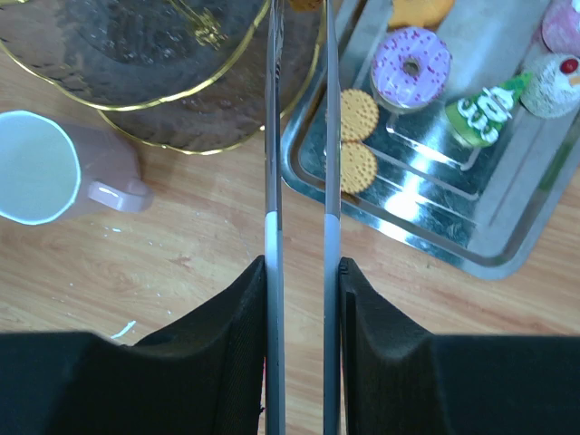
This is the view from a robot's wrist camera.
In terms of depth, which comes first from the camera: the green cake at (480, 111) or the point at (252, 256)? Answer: green cake at (480, 111)
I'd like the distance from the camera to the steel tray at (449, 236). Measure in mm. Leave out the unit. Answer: 368
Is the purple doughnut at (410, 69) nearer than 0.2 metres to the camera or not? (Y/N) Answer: N.
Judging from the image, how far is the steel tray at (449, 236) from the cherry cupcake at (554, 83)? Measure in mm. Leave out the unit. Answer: 159
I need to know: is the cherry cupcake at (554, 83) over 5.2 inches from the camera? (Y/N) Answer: Y.
